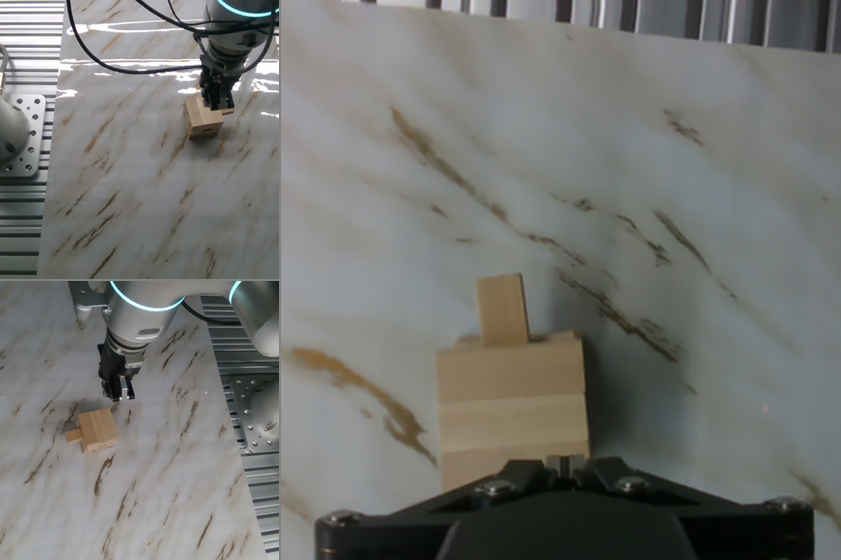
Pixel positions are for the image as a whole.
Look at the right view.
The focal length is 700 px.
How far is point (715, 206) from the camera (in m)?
0.42
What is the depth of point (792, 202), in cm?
42.5
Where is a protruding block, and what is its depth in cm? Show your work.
Pixel: (502, 308)
Endpoints: (499, 275), (505, 345)
Apparent size = sqrt((505 - 499)**2 + (345 - 275)**2) = 70 px
Real size ~ 3.7 cm
Depth = focal length * real size / apparent size = 700 * 3.7 / 70 = 37.0 cm
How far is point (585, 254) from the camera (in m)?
0.42
